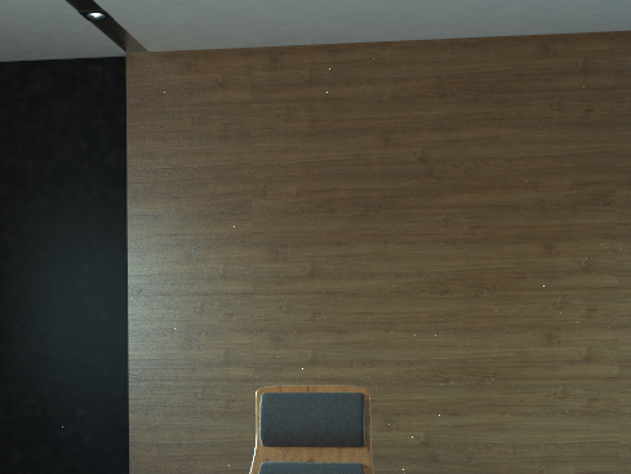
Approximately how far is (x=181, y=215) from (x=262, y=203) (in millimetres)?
695

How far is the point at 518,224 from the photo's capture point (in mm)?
9240

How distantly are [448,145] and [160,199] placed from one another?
2426 mm

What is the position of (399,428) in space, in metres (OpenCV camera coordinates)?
(0.68, 1.55, 9.21)

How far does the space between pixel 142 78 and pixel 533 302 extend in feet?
12.3

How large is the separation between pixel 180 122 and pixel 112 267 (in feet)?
4.46

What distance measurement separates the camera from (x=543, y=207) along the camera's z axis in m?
9.22

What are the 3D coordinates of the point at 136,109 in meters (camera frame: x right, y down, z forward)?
(-1.51, -1.07, 9.72)

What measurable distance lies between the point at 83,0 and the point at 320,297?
2964mm

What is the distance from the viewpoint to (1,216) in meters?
9.90

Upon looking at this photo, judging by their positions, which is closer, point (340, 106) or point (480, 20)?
point (480, 20)

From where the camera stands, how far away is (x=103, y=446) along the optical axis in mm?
9610

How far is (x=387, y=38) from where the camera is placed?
370 inches

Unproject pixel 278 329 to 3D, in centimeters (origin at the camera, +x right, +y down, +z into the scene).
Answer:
(-31, 77, 941)

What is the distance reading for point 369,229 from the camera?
9.39 m

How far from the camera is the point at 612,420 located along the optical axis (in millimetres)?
9006

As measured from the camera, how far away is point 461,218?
930cm

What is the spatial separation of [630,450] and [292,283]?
302 centimetres

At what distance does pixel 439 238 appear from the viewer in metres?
9.31
